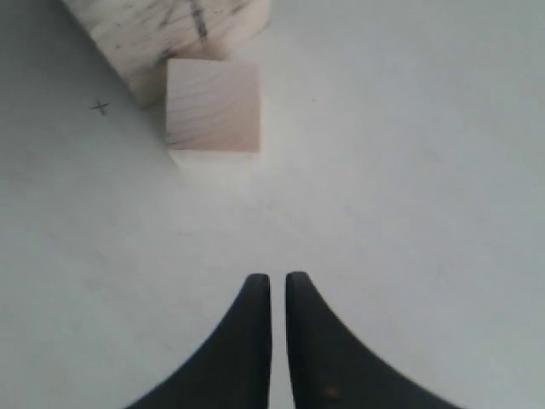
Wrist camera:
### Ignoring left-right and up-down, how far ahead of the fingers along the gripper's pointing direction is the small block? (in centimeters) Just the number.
7.3

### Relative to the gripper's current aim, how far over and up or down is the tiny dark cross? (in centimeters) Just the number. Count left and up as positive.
[+8.4, +3.8]

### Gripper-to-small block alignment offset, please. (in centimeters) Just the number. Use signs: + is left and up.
[+2.4, +4.5]

